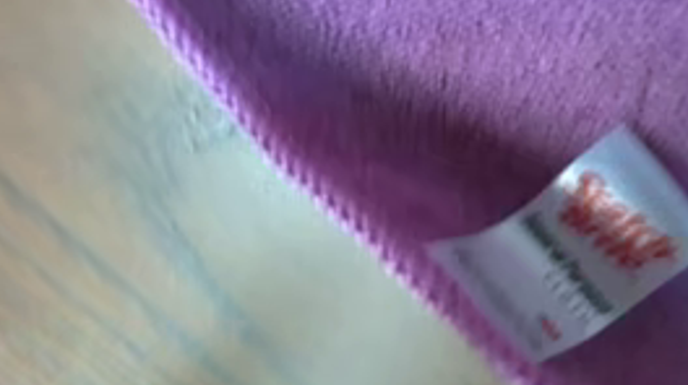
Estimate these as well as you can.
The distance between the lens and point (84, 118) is 6 inches.
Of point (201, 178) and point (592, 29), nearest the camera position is point (592, 29).
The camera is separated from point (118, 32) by 6 inches.
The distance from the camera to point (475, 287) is 4 inches.
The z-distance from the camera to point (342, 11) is 5 inches.
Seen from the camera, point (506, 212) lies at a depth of 5 inches.
